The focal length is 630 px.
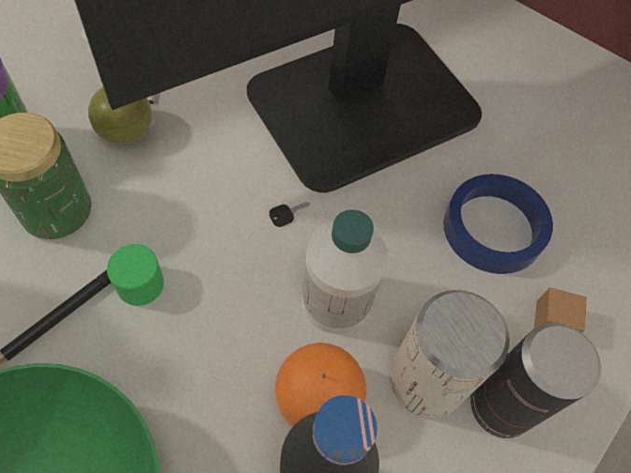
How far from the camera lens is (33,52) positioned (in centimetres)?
71.0

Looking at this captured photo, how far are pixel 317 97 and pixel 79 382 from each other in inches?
15.03

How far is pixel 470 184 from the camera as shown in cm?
62.8

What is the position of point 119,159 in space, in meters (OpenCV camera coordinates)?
(-0.202, -0.080, 0.647)

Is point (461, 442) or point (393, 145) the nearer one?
point (461, 442)

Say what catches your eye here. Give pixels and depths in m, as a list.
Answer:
- can (536,380): 0.424 m
- jar (35,175): 0.511 m

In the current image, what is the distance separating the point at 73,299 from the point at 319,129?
0.980ft

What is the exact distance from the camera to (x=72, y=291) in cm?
57.3

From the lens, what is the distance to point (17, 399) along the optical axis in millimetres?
492

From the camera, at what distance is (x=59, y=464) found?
498mm

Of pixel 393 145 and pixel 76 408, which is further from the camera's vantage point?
pixel 393 145

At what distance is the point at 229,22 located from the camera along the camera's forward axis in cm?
49.7

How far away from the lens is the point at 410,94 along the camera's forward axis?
0.699 meters

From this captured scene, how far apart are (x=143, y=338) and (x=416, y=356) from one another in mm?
245

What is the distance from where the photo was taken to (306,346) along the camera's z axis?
50.7 cm

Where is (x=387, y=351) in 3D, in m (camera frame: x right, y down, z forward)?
(0.064, 0.102, 0.565)

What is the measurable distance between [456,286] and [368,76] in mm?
240
